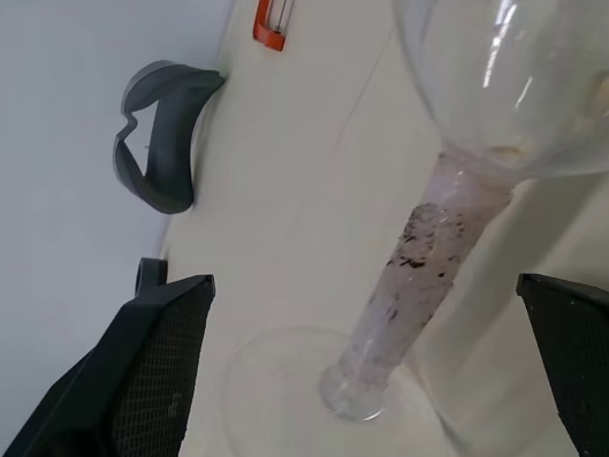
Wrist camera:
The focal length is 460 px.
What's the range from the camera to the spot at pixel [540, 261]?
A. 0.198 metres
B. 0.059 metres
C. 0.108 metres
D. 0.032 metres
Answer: C. 0.108 metres
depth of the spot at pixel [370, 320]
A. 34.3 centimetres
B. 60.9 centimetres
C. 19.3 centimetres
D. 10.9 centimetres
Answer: D. 10.9 centimetres
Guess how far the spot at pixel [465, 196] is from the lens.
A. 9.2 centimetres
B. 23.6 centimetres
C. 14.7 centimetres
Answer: A. 9.2 centimetres
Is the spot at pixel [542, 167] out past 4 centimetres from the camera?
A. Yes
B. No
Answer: A. Yes
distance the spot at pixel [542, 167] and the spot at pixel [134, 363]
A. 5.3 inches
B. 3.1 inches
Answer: B. 3.1 inches
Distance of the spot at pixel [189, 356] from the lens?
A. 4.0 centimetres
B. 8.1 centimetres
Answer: B. 8.1 centimetres
